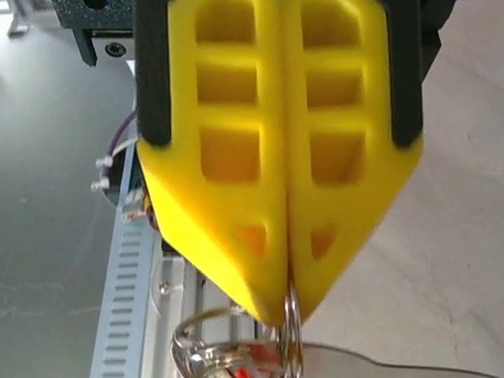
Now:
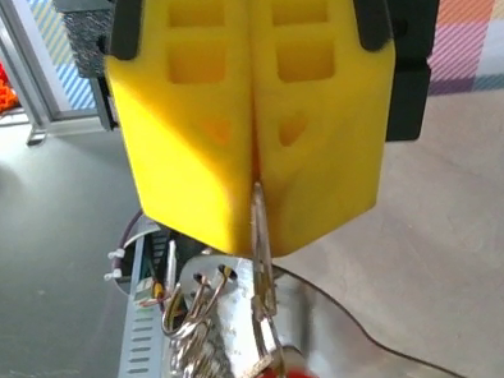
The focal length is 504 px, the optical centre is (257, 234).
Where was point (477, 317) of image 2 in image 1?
[490, 246]
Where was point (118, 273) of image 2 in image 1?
[106, 183]
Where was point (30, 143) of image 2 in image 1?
[11, 35]
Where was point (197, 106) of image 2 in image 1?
moved
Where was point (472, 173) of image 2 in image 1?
[499, 88]
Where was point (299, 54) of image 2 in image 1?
moved
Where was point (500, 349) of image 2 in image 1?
out of view
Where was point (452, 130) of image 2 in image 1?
[481, 38]
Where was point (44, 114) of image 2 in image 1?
[26, 2]
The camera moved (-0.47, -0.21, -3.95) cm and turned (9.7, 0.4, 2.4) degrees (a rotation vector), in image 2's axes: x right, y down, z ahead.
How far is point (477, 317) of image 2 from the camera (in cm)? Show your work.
Same point in image 1: (490, 246)
Lens distortion: small
Corrected for the turn = (490, 246) rotated by (-9.7, -0.4, -2.4) degrees = (492, 322)
Disparity in x = 492 − 477 = 15 px
Pixels from centre = 492 − 257 = 235 px
Depth = (focal length × move right − pixels from centre × move ahead) / disparity = (504 × (-0.47) − 235 × (-3.95)) / 15 = (-236.88 − (-928.25)) / 15 = 691.37 / 15 = 46.1 cm
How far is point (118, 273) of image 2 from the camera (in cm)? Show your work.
Same point in image 1: (106, 183)
Lens distortion: small
Corrected for the turn = (106, 183) rotated by (-9.7, -0.4, -2.4) degrees = (102, 275)
Disparity in x = 102 − 118 = -16 px
Pixels from centre = 102 − 257 = -155 px
Depth = (focal length × move right − pixels from centre × move ahead) / disparity = (504 × (-0.47) − (-155) × (-3.95)) / (-16) = (-236.88 − 612.25) / (-16) = -849.13 / (-16) = 53.1 cm
